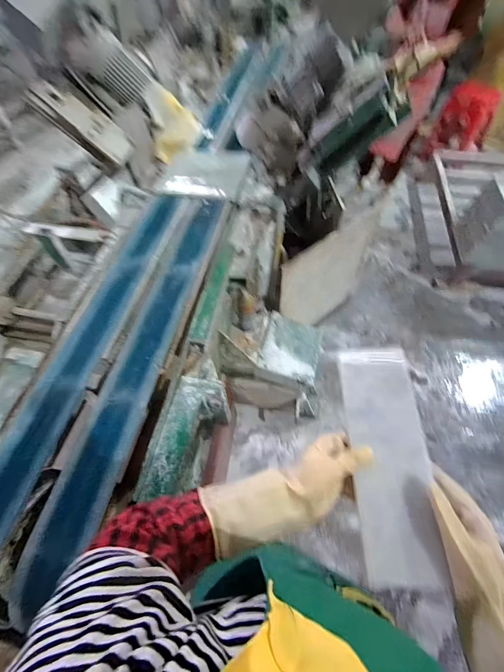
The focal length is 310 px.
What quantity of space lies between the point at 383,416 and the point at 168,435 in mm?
427

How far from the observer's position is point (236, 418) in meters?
1.32

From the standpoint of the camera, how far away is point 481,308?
1.67 m

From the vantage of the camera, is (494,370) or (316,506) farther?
(494,370)

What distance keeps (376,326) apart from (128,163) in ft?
4.38

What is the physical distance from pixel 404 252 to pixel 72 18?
1791 millimetres

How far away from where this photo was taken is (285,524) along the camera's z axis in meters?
0.39

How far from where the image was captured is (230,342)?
3.317 feet

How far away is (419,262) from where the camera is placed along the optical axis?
1.81 m

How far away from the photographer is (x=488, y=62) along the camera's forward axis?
1.95 meters

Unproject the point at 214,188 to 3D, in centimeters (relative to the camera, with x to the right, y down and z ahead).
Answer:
(-13.4, -52.4, 110.5)

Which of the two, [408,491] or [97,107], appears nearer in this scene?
[408,491]

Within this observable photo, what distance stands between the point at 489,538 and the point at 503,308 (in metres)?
1.72

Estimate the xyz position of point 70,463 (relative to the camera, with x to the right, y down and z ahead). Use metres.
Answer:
(-0.351, 0.248, 0.603)

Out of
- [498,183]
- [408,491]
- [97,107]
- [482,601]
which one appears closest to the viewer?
[482,601]

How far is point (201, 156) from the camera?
46.34 inches

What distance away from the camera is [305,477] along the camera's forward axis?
400 mm

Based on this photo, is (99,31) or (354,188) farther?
(354,188)

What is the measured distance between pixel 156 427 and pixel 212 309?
316mm

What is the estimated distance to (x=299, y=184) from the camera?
127.0cm

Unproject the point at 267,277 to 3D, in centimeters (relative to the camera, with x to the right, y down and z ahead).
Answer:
(6.8, -26.3, 139.8)

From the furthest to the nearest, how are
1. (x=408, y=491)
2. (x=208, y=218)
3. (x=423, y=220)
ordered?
(x=423, y=220)
(x=208, y=218)
(x=408, y=491)

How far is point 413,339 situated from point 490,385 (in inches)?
14.65
